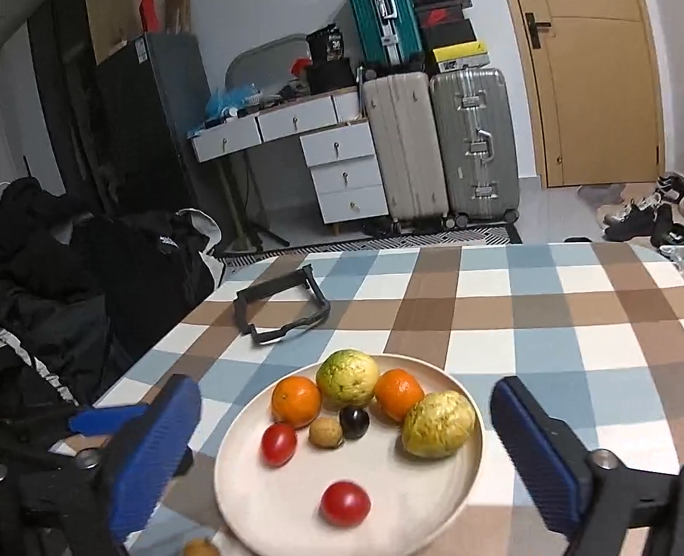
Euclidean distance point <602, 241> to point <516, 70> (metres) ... 1.12
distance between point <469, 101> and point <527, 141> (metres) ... 0.68
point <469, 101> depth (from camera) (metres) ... 1.52
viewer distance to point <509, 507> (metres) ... 0.20
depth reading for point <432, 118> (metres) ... 1.62
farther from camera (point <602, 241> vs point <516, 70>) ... point <516, 70>
